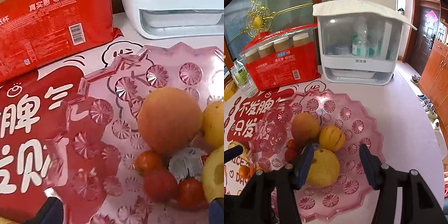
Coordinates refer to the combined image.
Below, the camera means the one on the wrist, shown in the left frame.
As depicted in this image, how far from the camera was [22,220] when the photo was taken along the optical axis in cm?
20.9

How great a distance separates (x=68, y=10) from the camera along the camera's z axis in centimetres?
31.6

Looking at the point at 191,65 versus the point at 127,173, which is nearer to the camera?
the point at 127,173

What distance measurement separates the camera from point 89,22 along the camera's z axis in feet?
1.133

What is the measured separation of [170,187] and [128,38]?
306 mm

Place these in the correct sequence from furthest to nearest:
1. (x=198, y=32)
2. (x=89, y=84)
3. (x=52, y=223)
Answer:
(x=198, y=32) → (x=89, y=84) → (x=52, y=223)

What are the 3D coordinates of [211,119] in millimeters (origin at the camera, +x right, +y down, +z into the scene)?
(100, 5, 197)

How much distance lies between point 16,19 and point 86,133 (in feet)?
0.751

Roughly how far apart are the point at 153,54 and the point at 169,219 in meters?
0.191

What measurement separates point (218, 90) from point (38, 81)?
293 mm

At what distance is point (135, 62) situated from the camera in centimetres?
25.0

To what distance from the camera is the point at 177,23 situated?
36.3 cm

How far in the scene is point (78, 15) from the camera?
32.8 centimetres

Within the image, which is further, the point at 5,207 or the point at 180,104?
the point at 5,207

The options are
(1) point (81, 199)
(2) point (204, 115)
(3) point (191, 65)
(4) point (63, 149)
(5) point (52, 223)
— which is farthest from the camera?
(3) point (191, 65)

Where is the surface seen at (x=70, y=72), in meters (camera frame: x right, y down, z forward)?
(-0.073, -0.071, 0.360)

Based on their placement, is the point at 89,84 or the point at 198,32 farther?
the point at 198,32

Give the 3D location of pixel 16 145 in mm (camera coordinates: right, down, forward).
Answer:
(-137, 44, 279)

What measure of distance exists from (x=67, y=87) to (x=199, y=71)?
7.89 inches

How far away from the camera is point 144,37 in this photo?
0.392 m

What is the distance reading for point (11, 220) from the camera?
0.625ft

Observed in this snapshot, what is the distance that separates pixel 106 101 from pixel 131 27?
0.258m

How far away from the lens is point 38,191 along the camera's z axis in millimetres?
230
